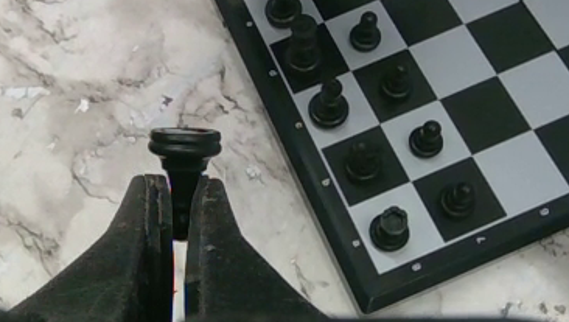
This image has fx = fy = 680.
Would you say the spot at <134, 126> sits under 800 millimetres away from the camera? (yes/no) yes
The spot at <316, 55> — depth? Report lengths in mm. 341 millimetres
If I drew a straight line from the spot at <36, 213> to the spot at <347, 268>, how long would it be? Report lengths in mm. 160 millimetres
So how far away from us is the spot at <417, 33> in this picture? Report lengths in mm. 350 millimetres
